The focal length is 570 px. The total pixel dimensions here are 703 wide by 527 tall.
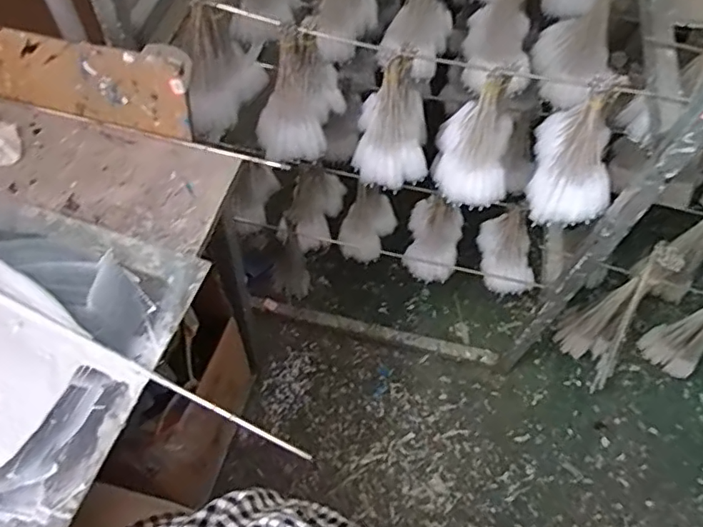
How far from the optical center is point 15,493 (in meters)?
0.49

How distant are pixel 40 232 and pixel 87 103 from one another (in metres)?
0.19

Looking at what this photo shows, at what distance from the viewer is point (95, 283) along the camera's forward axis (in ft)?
1.99

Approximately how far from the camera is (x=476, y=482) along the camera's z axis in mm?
1197

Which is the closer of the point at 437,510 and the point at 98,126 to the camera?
the point at 98,126

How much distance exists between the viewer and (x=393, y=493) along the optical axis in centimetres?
116.8

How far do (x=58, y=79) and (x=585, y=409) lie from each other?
3.973 ft

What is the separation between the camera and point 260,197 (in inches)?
49.92

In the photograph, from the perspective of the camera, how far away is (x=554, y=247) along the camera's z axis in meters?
1.09

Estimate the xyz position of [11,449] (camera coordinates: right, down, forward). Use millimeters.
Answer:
(-317, 174, 507)

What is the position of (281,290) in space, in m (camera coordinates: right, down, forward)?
(-0.149, 0.057, 1.199)

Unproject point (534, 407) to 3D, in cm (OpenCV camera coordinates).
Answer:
(40.6, 32.1, 129.1)

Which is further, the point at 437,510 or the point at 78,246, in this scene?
the point at 437,510

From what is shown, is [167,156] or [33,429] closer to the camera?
[33,429]

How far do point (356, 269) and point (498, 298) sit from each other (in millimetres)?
355

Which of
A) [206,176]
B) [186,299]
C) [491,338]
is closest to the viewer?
[186,299]

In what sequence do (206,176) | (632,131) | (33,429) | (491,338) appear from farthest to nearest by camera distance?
(491,338), (632,131), (206,176), (33,429)

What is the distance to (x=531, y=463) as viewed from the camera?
1.23 metres

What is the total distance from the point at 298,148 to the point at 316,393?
60.7 cm

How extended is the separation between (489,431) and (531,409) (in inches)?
4.37

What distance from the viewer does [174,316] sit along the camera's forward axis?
0.60 meters

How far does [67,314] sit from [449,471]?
888 millimetres

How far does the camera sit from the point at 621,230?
2.716 ft
